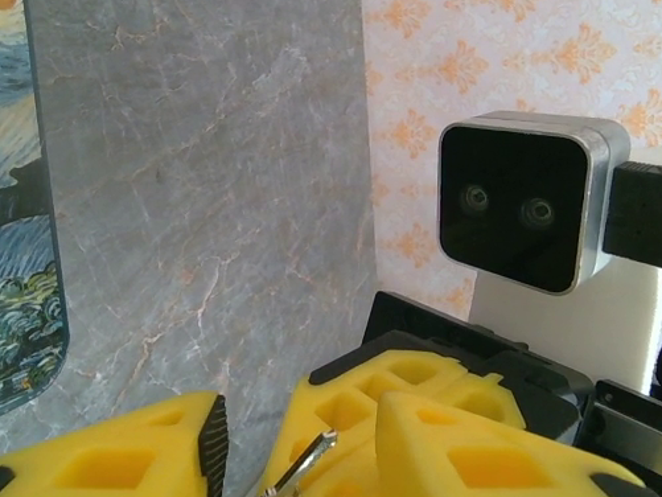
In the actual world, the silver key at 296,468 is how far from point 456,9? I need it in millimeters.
roughly 599mm
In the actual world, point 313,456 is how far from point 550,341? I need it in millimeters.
roughly 90mm
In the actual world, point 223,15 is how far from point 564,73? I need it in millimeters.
roughly 398mm
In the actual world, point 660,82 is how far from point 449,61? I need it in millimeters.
roughly 210mm
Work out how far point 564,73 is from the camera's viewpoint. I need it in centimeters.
It's roughly 56.4cm from the lens.
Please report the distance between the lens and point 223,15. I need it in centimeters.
Depth: 32.9cm.
